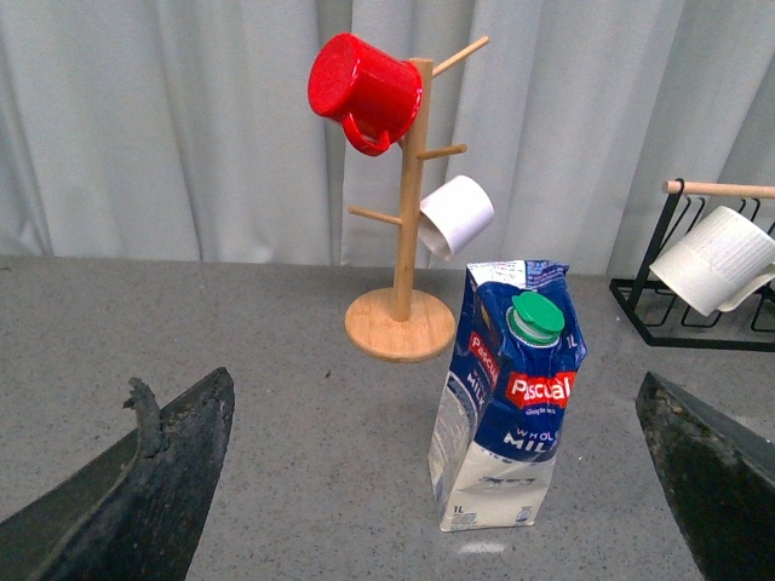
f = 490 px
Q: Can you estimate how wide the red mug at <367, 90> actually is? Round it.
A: Roughly 9 cm.
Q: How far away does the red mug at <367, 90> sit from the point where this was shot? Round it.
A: It's 37 cm away.
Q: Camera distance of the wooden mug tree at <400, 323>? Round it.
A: I'd estimate 56 cm.
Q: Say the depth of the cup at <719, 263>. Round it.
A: Around 50 cm.
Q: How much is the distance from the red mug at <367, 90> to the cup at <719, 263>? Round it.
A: Straight line: 40 cm.
